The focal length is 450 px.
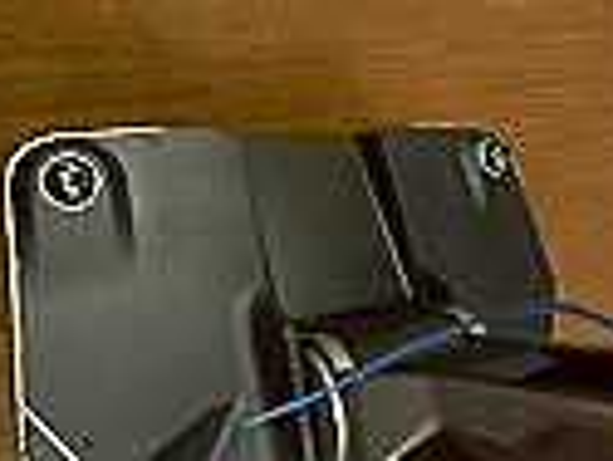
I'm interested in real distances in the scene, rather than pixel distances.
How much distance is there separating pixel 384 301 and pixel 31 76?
51.8 cm

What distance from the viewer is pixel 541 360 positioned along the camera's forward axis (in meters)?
0.310

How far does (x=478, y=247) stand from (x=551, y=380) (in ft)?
1.072

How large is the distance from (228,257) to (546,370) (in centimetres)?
29.8

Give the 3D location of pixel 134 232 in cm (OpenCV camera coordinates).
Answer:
(-16.7, 0.2, 43.6)

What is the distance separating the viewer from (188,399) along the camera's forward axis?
16.13 inches

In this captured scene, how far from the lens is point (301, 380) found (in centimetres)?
40.3

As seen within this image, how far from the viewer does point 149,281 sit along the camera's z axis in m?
0.429

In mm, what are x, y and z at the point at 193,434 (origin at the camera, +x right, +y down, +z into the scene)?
(-26, 47, 104)

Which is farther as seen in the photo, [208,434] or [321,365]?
[321,365]

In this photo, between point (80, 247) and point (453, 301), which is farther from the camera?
point (453, 301)

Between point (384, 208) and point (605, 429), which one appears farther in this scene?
point (384, 208)

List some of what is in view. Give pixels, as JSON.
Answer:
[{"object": "thin blue cable", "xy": [380, 360]}]

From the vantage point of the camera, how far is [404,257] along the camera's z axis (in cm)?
55.6

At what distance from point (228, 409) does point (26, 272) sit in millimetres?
360

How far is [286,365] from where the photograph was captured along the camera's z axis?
1.374ft

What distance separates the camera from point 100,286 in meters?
0.414

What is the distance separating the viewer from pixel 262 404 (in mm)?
423
